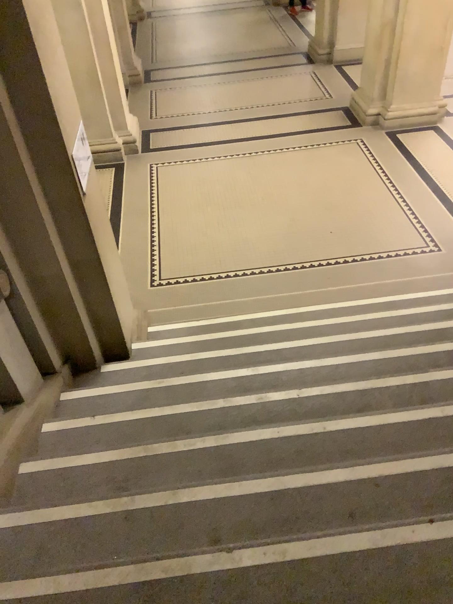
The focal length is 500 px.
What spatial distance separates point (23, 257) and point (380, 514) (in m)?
2.04

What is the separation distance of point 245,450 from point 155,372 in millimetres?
1067

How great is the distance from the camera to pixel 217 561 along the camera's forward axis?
157 cm

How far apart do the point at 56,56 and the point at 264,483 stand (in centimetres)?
207

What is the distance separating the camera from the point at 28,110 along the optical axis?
225cm

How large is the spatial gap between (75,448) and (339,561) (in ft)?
4.28

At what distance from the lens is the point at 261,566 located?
5.10 feet

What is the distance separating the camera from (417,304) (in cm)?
381

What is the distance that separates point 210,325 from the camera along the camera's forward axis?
3879 millimetres

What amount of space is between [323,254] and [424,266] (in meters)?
0.90

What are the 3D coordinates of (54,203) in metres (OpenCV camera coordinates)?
(-0.90, -0.49, 2.61)

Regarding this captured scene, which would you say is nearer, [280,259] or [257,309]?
[257,309]

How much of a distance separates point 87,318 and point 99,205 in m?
0.69

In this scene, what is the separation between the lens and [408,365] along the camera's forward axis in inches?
111

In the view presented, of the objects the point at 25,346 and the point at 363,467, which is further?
the point at 25,346

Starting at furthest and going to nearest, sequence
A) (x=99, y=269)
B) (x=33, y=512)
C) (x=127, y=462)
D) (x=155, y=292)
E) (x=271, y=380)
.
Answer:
(x=155, y=292), (x=99, y=269), (x=271, y=380), (x=127, y=462), (x=33, y=512)

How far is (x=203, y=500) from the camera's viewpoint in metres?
1.88

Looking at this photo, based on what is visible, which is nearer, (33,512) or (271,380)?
(33,512)

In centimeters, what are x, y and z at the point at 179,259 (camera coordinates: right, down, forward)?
(-45, -35, 482)

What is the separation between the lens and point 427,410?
7.62ft

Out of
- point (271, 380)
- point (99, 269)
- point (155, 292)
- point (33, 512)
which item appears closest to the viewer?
point (33, 512)

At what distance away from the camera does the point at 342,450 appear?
2.14m

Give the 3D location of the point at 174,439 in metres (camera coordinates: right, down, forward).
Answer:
(-0.24, 0.67, 2.34)
